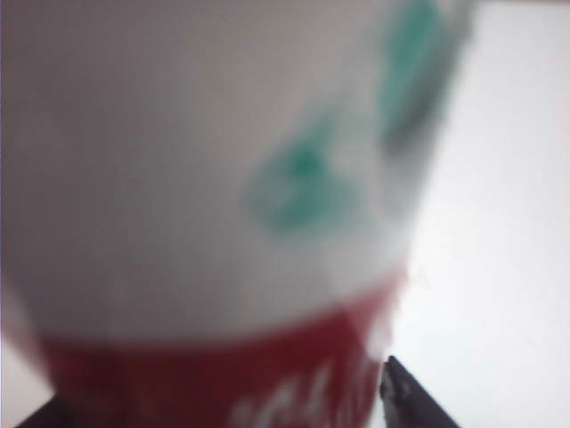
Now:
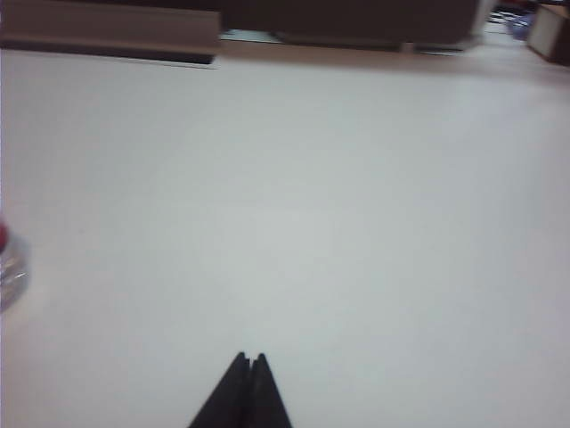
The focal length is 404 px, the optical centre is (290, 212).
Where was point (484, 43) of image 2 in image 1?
out of view
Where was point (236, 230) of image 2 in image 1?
out of view
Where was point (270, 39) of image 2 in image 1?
out of view
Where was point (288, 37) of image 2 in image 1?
out of view
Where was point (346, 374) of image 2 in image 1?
out of view
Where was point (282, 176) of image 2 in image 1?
out of view
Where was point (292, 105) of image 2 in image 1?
out of view
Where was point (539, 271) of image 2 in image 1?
out of view
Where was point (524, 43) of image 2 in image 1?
out of view
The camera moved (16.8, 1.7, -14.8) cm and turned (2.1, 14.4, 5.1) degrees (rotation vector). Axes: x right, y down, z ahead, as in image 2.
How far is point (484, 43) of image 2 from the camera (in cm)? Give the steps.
Same point in image 1: out of view, so can't triangulate
Estimated depth ≈ 81.1 cm
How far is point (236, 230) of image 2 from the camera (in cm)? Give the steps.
Same point in image 1: out of view, so can't triangulate
Estimated depth ≈ 31.6 cm
